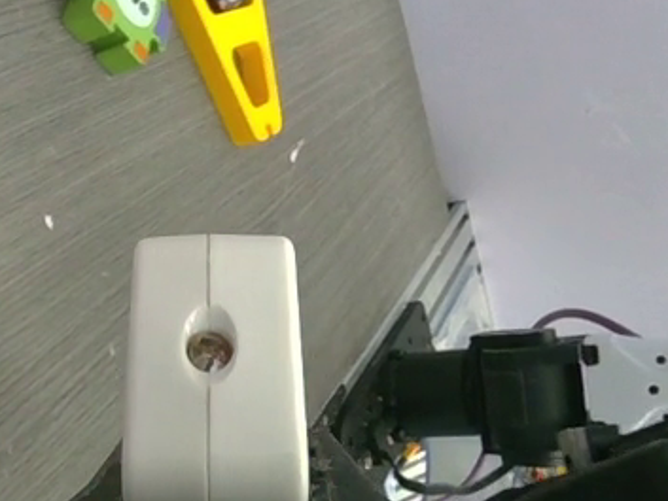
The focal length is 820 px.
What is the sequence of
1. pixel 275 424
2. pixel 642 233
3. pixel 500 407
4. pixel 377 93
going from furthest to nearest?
1. pixel 642 233
2. pixel 377 93
3. pixel 500 407
4. pixel 275 424

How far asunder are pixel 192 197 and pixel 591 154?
49.6 cm

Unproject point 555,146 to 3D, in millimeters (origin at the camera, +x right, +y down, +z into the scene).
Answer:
(206, -96, 807)

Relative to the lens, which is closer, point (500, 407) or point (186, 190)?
point (186, 190)

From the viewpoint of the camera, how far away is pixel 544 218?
0.839 m

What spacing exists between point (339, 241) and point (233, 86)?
0.555ft

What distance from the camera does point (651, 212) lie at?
80.3cm

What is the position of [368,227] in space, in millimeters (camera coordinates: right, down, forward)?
(24, -16, 628)

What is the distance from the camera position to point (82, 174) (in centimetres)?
34.3

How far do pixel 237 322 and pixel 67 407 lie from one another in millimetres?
245

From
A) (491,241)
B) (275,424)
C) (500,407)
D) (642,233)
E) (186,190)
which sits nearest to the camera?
(275,424)

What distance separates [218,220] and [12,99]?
14.5cm

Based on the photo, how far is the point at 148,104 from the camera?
394 mm

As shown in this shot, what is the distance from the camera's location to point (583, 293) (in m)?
0.856

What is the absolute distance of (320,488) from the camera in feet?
0.348

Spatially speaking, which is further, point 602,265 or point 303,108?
point 602,265

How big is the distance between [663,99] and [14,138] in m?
0.616

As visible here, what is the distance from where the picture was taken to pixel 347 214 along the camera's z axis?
1.941 ft

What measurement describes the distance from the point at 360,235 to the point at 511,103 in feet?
0.894

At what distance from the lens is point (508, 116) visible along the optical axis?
0.809 metres

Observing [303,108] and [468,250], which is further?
[468,250]

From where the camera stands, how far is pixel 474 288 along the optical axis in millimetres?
854

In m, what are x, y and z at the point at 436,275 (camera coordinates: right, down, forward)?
(0.090, 0.024, 0.754)
